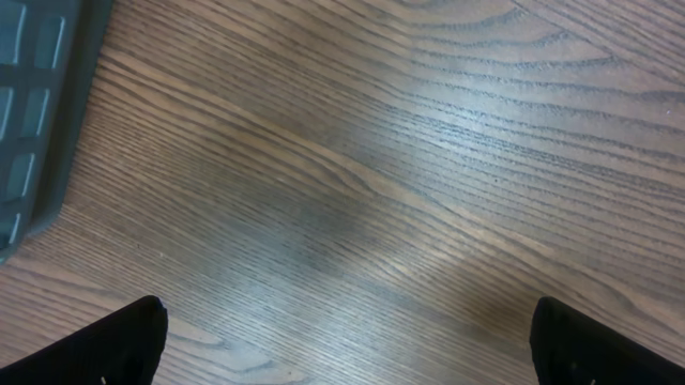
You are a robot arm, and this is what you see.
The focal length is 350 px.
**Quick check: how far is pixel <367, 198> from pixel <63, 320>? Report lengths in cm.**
24.7 cm

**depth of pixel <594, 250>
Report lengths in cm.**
23.0 cm

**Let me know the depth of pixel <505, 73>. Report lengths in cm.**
20.9 cm

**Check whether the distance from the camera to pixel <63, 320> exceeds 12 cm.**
Yes

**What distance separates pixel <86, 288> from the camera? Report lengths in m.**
0.253 m

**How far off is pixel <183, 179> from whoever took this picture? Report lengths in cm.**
23.2 cm

